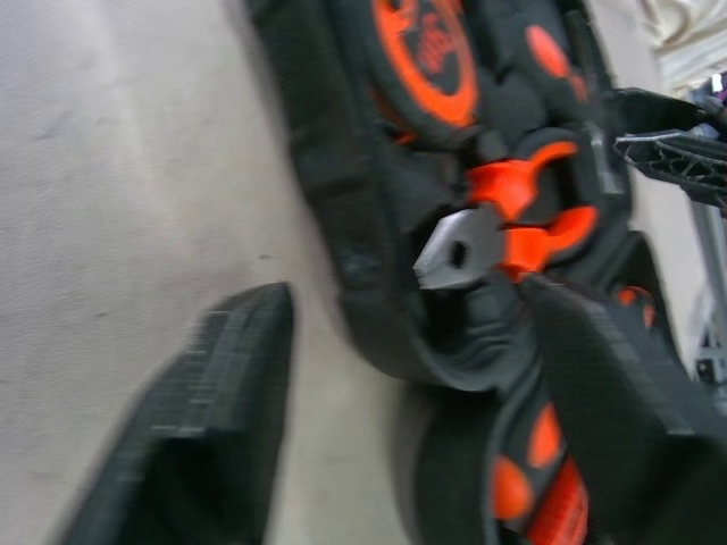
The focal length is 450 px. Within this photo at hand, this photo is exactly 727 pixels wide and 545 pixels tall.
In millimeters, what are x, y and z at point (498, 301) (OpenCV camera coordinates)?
(43, 9, 143)

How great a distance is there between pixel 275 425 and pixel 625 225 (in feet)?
0.716

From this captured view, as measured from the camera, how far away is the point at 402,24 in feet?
0.396

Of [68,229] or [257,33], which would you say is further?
[257,33]

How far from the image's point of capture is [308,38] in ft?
0.351

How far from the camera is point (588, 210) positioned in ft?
0.657

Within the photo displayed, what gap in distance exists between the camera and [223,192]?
103 millimetres

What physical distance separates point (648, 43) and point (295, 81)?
0.570 m

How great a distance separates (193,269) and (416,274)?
0.054 metres

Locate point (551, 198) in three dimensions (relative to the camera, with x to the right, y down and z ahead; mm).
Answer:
(80, -33, 191)

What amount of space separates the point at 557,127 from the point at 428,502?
15.8 cm

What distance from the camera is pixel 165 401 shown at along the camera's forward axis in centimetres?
6.4

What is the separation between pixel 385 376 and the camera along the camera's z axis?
0.131 metres

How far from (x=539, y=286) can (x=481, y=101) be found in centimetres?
8.7

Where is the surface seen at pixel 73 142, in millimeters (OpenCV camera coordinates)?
(-55, -25, 83)

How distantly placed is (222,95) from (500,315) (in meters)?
0.101

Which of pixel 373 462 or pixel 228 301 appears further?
pixel 373 462

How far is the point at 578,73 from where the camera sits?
0.220m

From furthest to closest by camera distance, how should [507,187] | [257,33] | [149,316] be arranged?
1. [507,187]
2. [257,33]
3. [149,316]

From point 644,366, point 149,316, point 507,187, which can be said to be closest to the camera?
point 644,366

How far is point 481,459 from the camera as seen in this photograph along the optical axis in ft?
0.407

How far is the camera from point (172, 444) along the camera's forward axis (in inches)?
2.27

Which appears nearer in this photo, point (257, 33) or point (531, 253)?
point (257, 33)
